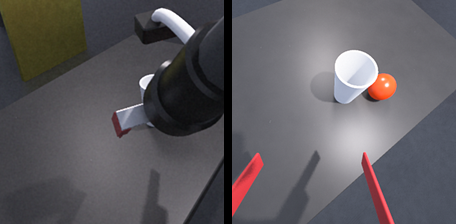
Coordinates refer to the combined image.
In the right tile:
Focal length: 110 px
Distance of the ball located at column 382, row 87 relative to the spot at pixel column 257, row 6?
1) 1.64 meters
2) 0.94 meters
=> 1
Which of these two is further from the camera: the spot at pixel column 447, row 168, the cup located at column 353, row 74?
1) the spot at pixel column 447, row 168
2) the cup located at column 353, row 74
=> 1
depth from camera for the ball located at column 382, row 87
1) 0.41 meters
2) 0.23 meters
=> 2
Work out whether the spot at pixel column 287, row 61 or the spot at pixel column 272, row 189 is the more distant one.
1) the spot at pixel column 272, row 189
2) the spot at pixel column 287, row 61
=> 2
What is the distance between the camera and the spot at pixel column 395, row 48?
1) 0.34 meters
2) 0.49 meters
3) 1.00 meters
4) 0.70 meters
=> 1
